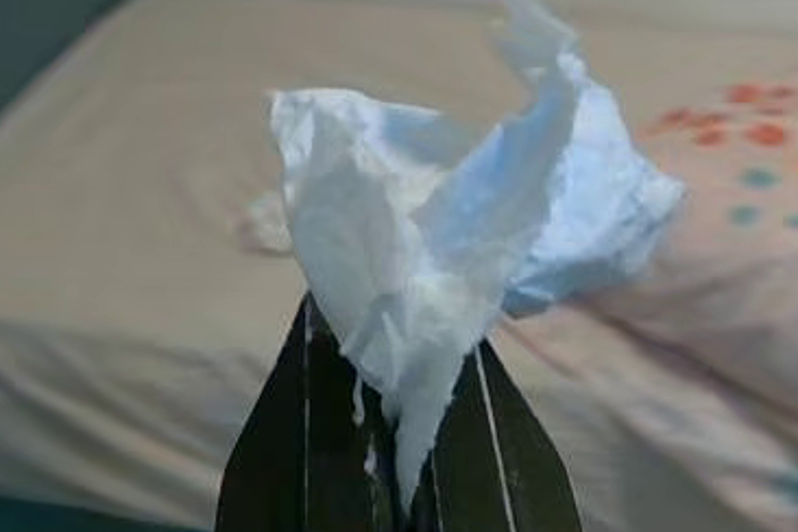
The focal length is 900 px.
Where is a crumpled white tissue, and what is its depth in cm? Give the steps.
Position in the image: (458, 203)
Edge pixels: (322, 310), (624, 127)
Apparent span = √((624 − 322)² + (310 − 127)²) = 353 px
Physical span ≈ 3.5 cm
Distance from the camera = focal length × physical span ÷ apparent span = 900 × 3.5 ÷ 353 = 8.9 cm
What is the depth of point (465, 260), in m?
0.081
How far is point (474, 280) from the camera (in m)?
0.079
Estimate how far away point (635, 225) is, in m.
0.088
